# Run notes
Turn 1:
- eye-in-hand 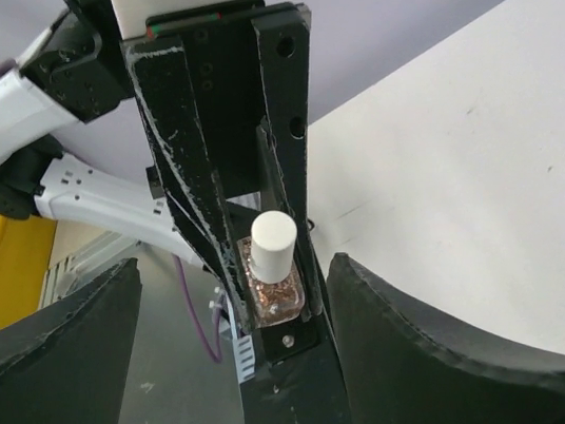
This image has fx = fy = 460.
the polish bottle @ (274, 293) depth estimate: 7.1 in
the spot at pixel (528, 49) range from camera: 23.9 in
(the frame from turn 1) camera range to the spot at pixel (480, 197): 20.6 in
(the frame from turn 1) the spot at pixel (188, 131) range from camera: 7.0 in
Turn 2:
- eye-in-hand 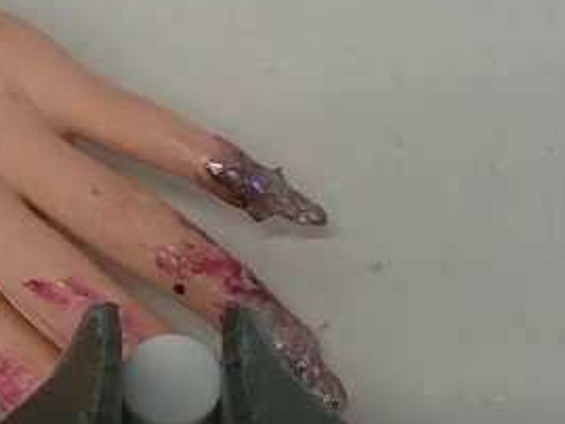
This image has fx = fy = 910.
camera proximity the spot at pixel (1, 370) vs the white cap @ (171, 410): the white cap @ (171, 410)
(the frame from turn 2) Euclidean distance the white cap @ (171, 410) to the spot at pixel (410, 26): 4.8 in
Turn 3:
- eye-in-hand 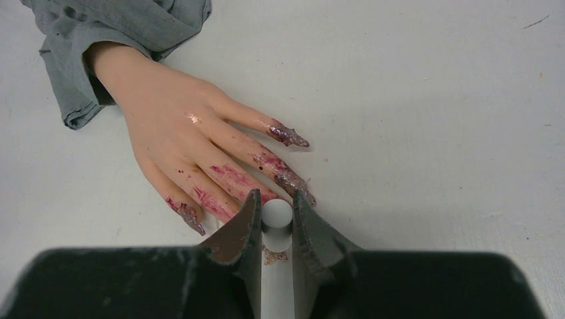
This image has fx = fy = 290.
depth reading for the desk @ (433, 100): 6.8 in
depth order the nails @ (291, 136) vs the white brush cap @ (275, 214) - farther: the nails
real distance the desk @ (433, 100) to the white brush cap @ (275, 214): 4.7 in
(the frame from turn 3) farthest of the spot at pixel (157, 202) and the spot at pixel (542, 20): the spot at pixel (157, 202)
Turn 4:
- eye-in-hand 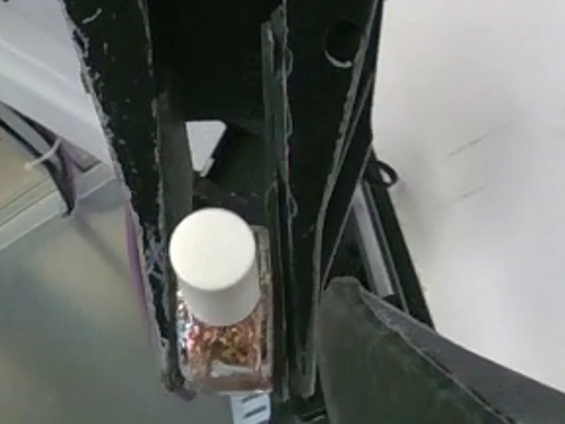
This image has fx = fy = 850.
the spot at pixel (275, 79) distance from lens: 7.1 in
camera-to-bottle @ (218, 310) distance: 6.4 in
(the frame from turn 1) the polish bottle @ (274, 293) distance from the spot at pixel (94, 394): 3.6 in
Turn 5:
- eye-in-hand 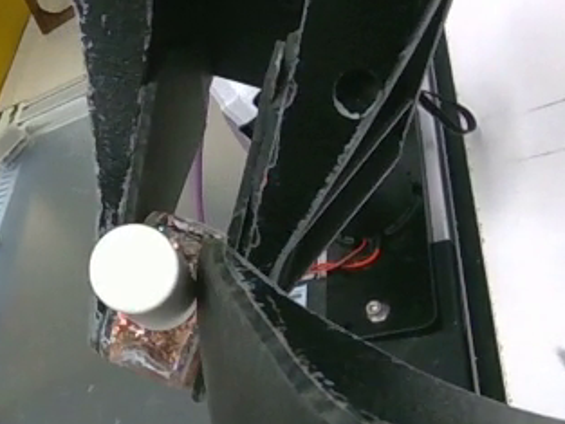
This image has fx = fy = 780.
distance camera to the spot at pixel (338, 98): 5.7 in
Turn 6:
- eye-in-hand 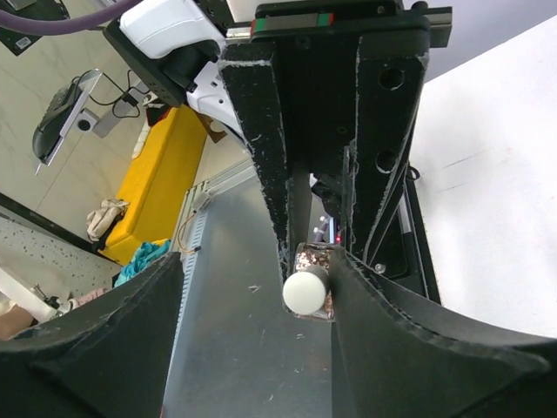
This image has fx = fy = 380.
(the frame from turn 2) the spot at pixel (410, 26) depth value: 8.4 in
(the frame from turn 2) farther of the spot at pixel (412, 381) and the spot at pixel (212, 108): the spot at pixel (212, 108)
